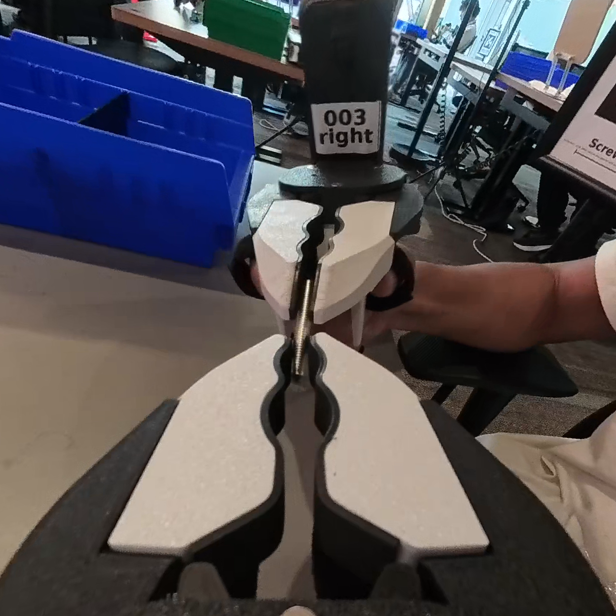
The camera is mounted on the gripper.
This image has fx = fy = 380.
depth of the blue bin near <45, 147>
[centimetres] Number only. 30.2
Can you tell me whether the spot at pixel <278, 12> or the spot at pixel <403, 142> is closer to the camera? spot at pixel <278, 12>
what depth is the spot at pixel <415, 558> at
[centimetres] Number only. 5.6
What's the distance from my viewpoint to the spot at pixel <610, 484>, in centimetres? Number only. 34.4
What's the camera's distance to the spot at pixel <425, 416>, in centimetres? Number only. 8.7
